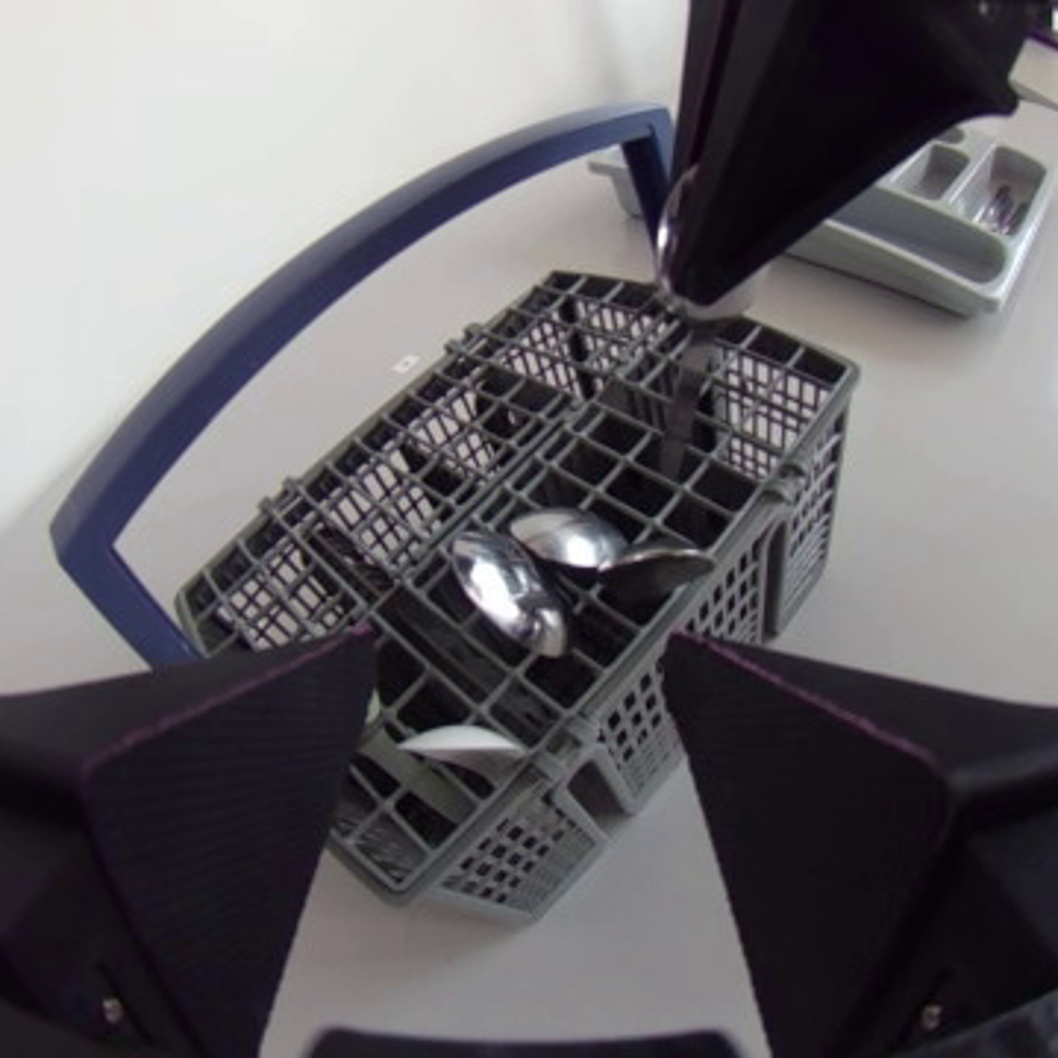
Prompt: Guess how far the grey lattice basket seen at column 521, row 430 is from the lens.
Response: 23.1 cm

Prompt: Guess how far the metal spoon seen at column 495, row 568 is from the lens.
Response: 15.4 cm

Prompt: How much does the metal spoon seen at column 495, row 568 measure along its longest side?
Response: 3.7 cm

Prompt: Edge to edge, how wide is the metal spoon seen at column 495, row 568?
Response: 1.7 cm

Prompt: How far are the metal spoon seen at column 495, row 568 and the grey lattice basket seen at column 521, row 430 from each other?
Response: 8.6 cm

